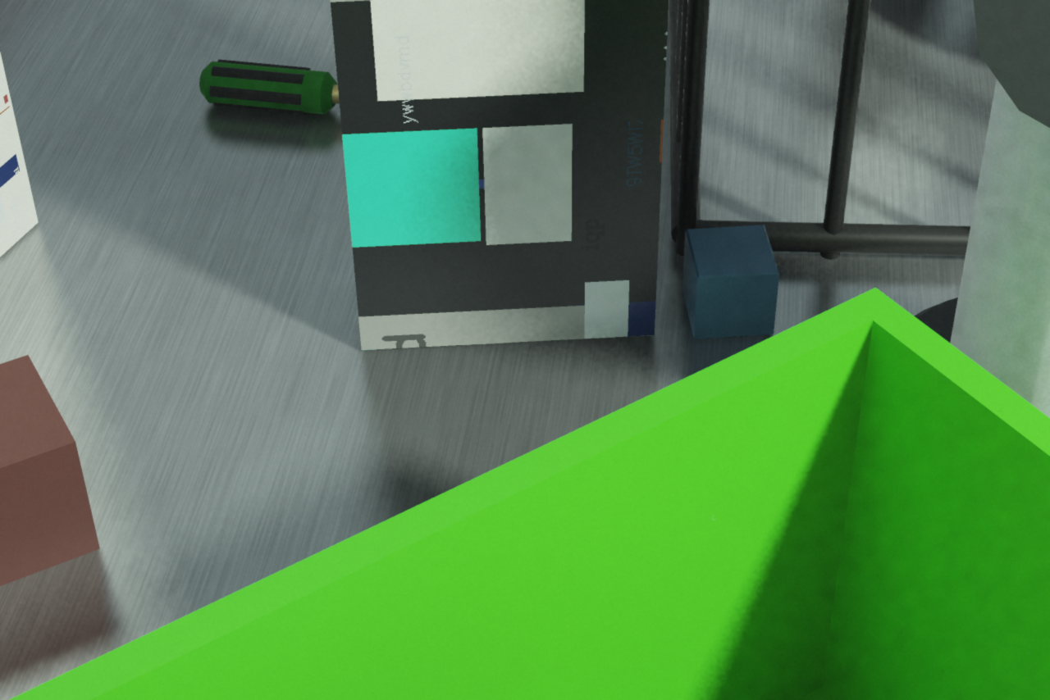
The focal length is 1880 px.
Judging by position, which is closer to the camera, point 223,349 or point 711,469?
point 711,469

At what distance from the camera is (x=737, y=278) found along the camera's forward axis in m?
0.556

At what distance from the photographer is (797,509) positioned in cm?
41.2

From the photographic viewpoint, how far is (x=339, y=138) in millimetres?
657

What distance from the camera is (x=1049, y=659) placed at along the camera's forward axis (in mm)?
381

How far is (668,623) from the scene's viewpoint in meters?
0.407

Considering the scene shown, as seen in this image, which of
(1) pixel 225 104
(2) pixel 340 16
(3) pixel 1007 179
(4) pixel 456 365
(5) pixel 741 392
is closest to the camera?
(5) pixel 741 392

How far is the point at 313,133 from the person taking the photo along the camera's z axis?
0.659 meters

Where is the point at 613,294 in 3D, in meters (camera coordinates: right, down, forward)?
(0.026, -0.017, 0.561)

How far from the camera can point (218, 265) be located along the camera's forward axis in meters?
0.602

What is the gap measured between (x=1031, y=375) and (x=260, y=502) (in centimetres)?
20.9

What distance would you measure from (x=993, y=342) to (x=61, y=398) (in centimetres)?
26.8

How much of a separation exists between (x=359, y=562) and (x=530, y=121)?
210 mm

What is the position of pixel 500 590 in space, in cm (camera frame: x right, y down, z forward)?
(-0.5, 4.7, 36.5)

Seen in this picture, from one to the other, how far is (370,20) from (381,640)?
202 mm

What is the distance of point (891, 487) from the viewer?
1.330ft

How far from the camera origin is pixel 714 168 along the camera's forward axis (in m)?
0.640

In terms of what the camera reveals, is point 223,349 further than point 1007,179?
Yes

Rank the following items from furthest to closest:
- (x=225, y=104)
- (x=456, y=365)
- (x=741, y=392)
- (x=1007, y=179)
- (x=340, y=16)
(x=225, y=104), (x=456, y=365), (x=340, y=16), (x=1007, y=179), (x=741, y=392)

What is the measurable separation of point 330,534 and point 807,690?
13.6cm

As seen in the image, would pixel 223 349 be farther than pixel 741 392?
Yes

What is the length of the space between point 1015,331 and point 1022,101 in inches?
3.02

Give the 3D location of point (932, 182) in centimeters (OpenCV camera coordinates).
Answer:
(13.7, -5.6, 63.2)
